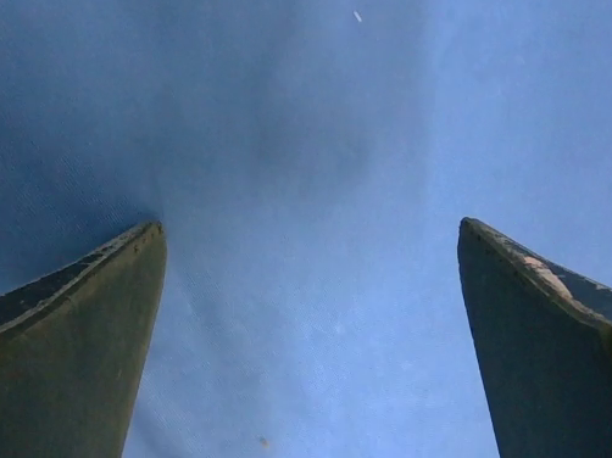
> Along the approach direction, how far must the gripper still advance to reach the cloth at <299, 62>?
approximately 47 millimetres
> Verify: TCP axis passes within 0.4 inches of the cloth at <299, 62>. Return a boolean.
false
